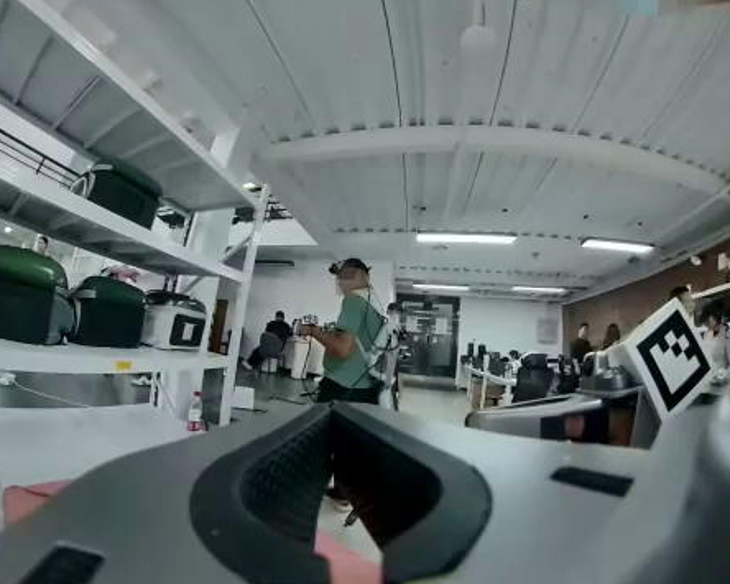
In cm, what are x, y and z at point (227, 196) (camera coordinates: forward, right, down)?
(108.6, -69.4, -49.1)

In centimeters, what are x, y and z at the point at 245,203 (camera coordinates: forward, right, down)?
(115.7, -62.2, -47.2)

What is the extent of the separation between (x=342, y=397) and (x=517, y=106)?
2291 mm

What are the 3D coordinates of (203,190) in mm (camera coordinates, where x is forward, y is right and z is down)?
(1033, -817, -524)

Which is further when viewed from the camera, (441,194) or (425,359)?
(425,359)

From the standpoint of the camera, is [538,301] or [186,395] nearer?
[186,395]

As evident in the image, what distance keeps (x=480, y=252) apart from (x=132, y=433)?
472.8 cm

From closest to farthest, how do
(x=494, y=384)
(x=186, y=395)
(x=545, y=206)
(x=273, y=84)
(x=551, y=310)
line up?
(x=186, y=395), (x=273, y=84), (x=545, y=206), (x=494, y=384), (x=551, y=310)

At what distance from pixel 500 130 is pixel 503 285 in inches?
158.36

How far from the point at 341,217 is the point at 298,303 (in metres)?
1.954

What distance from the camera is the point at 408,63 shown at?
1214 mm

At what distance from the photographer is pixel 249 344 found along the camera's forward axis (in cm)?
454.7

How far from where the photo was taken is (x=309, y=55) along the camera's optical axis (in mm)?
1150

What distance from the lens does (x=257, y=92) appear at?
1404 mm

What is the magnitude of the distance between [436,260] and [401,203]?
212.5cm

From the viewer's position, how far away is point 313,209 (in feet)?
9.845

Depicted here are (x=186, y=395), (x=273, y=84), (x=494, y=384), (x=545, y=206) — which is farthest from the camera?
(x=494, y=384)

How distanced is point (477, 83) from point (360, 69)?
78.4cm

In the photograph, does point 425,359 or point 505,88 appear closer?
point 505,88

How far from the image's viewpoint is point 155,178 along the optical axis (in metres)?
0.903

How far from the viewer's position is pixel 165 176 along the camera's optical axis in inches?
35.46

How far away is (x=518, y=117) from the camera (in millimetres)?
1520

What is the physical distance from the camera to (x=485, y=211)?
2870 millimetres
